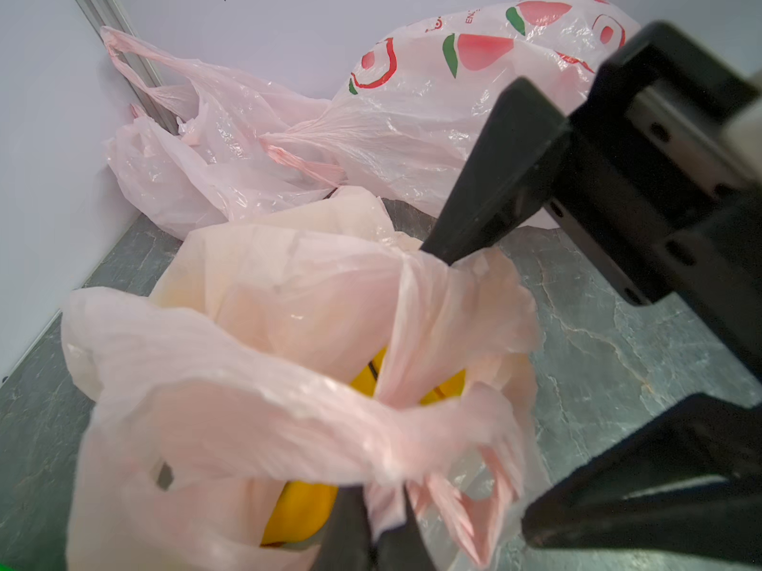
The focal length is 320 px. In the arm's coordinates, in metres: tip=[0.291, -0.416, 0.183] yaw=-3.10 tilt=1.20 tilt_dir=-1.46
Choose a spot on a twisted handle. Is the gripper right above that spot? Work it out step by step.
Twisted handle: at (389, 498)
Where the gripper would land: (409, 529)
Gap right in the picture ≈ 0.010 m (measured parallel to the ground, though from here the point appears left of the landing spot)
Gap up in the picture ≈ -0.011 m (measured parallel to the ground, though from here the point appears above the landing spot)
Picture right, in the arm's axes = (cos(yaw), sin(yaw)) = (cos(-3.10), sin(-3.10)) = (-0.999, -0.042)
Picture up, in the arm's axes = (-sin(yaw), cos(yaw)) = (0.042, -0.999)
Move = gap right × picture right + gap up × picture up = 0.010 × (-0.999, -0.042) + (-0.011) × (0.042, -0.999) = (-0.010, 0.011) m
Goal = tip + move = (0.291, -0.416) + (-0.010, 0.011) = (0.281, -0.405) m
Length of the move = √((-0.010)² + 0.011²) = 0.015 m
Lined up (within 0.02 m)? 0.015 < 0.02, so yes
